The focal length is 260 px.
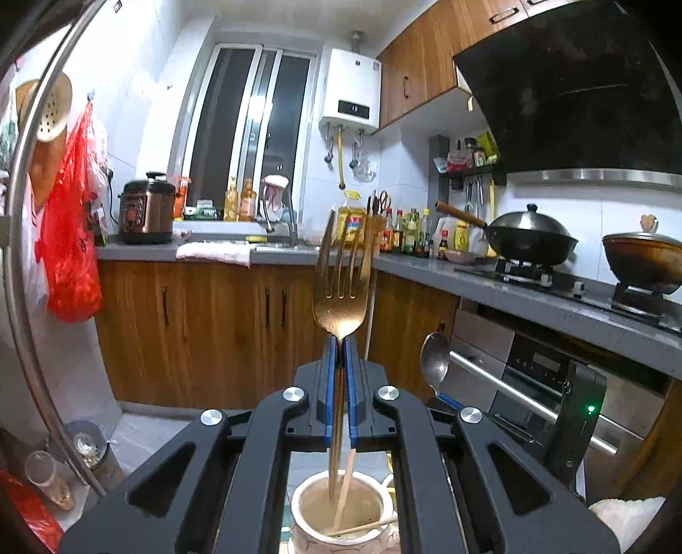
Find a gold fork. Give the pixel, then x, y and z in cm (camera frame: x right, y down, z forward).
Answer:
(342,284), at (0.3, 0.2, 14.4)

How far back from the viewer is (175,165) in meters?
1.250

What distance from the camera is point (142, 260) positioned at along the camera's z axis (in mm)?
764

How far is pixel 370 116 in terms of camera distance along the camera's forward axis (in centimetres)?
133.5

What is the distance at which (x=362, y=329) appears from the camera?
3.633 ft

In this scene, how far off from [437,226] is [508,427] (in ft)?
4.159

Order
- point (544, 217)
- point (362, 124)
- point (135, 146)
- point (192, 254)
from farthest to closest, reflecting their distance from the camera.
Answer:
point (362, 124), point (135, 146), point (192, 254), point (544, 217)

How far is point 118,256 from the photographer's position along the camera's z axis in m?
0.712

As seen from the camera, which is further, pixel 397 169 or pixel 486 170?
pixel 397 169

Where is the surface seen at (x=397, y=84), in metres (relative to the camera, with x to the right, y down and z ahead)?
(0.333, -1.105, 1.157)

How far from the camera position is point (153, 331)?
0.821m

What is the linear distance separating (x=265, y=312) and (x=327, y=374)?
91.4 centimetres

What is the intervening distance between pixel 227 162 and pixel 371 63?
1.129 meters

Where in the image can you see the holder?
(341, 517)

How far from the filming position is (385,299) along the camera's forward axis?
1004 mm

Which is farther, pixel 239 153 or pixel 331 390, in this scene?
pixel 239 153

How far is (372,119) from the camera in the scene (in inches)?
52.86

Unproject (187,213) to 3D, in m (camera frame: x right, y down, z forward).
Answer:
(-0.854, -0.377, 1.286)

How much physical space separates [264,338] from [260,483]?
0.988 meters
